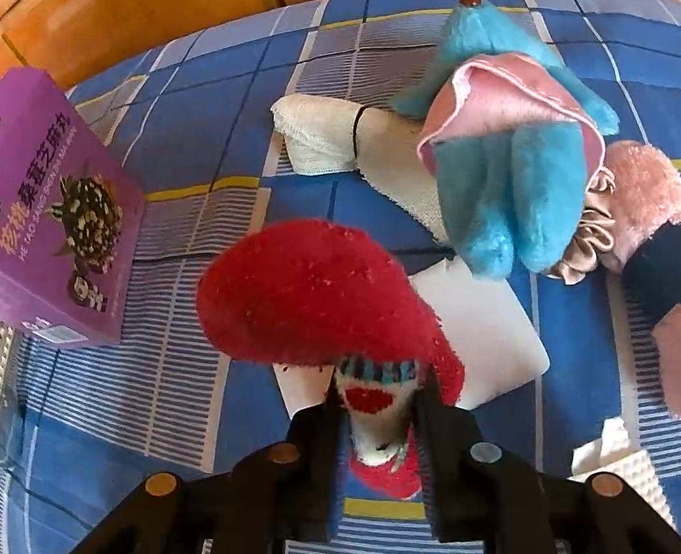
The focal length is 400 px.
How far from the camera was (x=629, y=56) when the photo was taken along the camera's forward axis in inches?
7.45

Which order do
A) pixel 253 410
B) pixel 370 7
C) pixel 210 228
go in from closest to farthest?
pixel 253 410 → pixel 210 228 → pixel 370 7

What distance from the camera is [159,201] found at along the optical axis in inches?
9.36

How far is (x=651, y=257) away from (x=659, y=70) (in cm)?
17.4

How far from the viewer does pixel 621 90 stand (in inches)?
7.11

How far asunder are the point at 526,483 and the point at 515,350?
0.243ft

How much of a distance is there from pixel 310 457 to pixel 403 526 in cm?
7.8

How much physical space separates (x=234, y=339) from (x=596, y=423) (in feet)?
0.431

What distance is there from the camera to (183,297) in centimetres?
19.9

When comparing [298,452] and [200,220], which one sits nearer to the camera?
[298,452]

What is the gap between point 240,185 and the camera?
221 millimetres

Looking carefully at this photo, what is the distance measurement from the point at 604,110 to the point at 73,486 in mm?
322

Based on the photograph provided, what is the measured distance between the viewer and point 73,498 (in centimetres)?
16.4

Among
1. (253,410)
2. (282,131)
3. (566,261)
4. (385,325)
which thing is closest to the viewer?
(385,325)

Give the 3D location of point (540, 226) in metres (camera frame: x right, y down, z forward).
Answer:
(0.048, -0.012, 0.088)

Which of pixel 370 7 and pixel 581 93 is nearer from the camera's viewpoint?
pixel 581 93

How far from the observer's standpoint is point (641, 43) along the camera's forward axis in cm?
19.2

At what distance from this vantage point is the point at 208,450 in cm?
16.0

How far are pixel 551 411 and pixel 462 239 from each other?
8.0 centimetres

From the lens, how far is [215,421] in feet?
0.544

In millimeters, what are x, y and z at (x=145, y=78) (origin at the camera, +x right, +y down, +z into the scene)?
(-197, -191, 327)

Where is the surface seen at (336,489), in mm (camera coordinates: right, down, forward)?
(-2, 42, 72)
